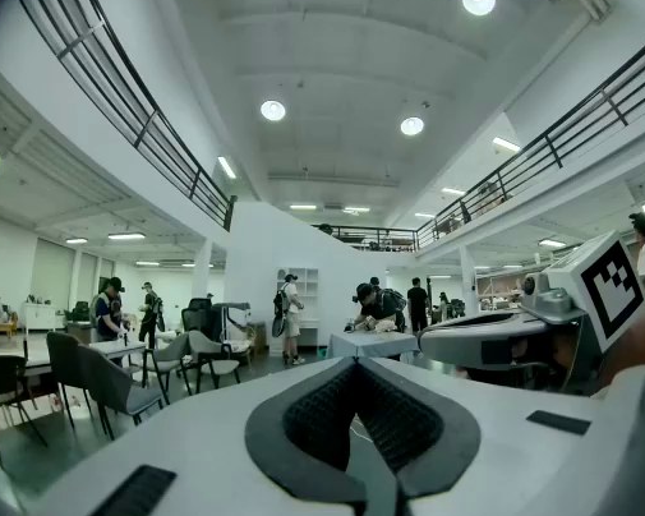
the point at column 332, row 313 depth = 4.55 metres.
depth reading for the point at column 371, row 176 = 7.57 metres.
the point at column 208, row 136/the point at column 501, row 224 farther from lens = The point at column 208, row 136.
